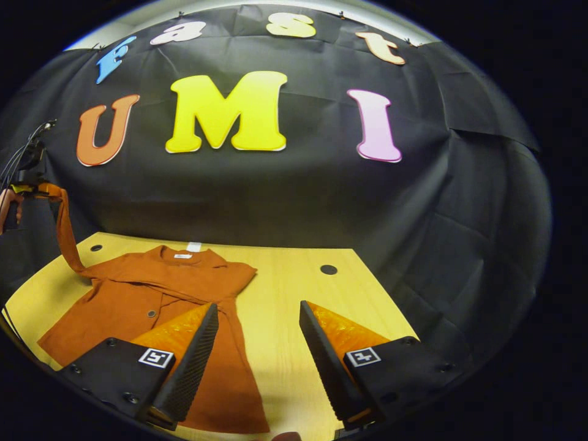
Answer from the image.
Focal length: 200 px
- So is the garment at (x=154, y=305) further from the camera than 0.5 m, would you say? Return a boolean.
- False
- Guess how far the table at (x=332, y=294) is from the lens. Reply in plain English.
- It's roughly 0.464 m from the lens.
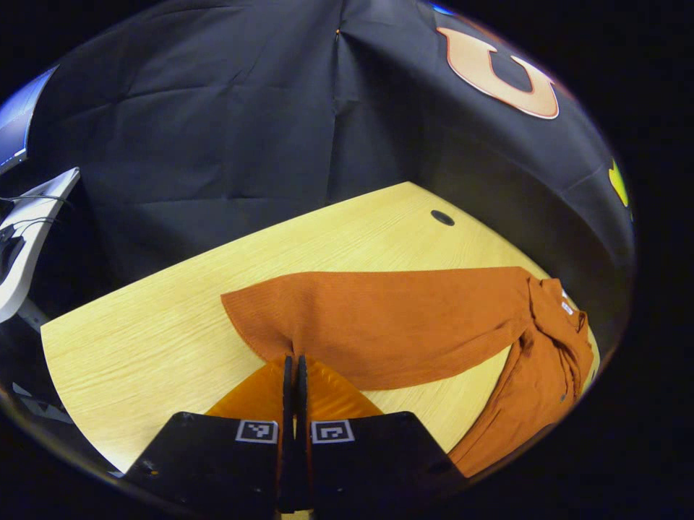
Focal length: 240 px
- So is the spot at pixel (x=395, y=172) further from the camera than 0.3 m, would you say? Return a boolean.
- True
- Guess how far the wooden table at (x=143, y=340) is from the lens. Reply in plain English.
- It's roughly 0.121 m from the lens.
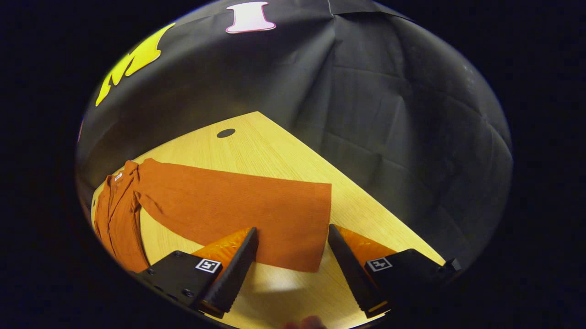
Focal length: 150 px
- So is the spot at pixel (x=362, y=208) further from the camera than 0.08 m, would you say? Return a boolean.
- True
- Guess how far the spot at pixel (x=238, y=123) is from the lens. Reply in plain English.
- It's roughly 0.418 m from the lens.
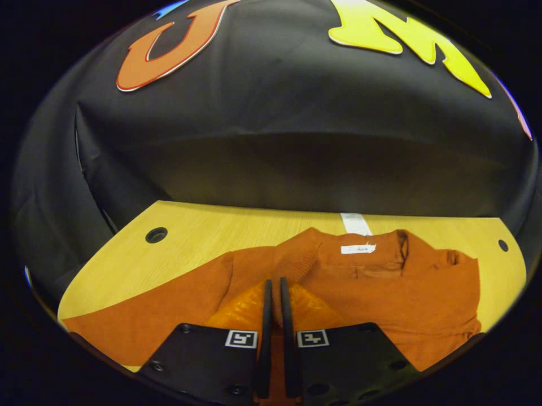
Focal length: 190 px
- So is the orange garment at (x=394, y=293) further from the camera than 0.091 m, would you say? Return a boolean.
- True
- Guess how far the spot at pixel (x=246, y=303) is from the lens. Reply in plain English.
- It's roughly 0.101 m from the lens.
